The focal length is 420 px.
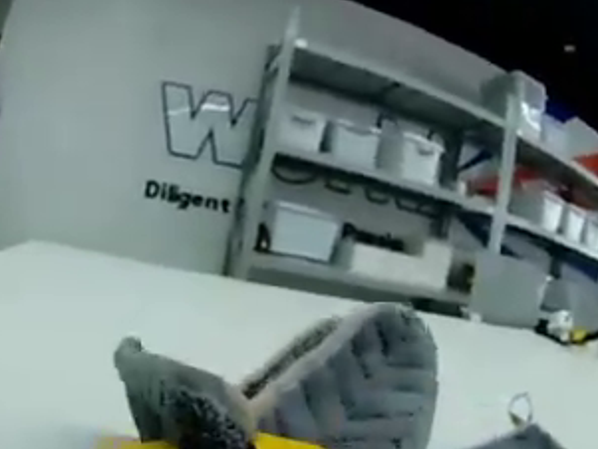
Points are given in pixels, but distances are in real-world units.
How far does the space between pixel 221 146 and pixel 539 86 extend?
7.623 ft

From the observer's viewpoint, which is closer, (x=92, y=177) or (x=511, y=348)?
(x=511, y=348)

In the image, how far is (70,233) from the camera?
2265 millimetres

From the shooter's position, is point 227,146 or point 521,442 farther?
point 227,146

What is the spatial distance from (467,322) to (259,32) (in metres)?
2.299

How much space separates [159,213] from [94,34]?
1.226 meters

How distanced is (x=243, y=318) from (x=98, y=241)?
207.9 centimetres

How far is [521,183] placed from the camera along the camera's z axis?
3312 mm

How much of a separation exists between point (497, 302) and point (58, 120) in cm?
274.7

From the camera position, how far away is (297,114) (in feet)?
7.300

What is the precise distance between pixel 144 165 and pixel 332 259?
4.264ft

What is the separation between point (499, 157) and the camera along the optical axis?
10.302 feet

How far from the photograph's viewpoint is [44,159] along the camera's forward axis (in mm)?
2151

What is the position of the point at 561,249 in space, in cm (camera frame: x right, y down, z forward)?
(244.9, 17.5, 334.3)

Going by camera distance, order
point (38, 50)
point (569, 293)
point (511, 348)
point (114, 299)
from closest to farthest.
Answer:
point (114, 299)
point (511, 348)
point (38, 50)
point (569, 293)

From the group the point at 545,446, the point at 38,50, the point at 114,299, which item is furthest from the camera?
the point at 38,50

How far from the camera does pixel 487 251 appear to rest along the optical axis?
7.555ft

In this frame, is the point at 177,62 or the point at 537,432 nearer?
the point at 537,432

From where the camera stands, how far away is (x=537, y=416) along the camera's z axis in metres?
0.425

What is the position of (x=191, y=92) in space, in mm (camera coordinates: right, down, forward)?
(-646, -838, 2498)

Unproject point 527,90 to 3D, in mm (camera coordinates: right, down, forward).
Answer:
(1659, -947, 2576)

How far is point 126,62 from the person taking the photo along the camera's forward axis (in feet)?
7.605

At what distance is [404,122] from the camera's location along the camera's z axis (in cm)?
295.8
